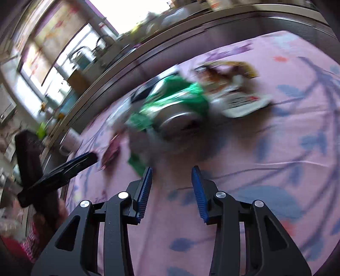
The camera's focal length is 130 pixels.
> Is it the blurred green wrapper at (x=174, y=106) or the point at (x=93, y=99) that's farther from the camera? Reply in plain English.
The point at (x=93, y=99).
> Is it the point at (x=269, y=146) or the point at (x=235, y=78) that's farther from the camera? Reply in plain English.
The point at (x=235, y=78).
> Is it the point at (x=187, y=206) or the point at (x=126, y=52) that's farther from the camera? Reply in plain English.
The point at (x=126, y=52).
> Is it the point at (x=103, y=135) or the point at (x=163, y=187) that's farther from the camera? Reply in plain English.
The point at (x=103, y=135).
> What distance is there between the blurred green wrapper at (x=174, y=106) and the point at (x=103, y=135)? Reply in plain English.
Best guess: 310mm.
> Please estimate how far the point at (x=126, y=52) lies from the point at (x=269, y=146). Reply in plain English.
Roughly 834mm in a straight line.
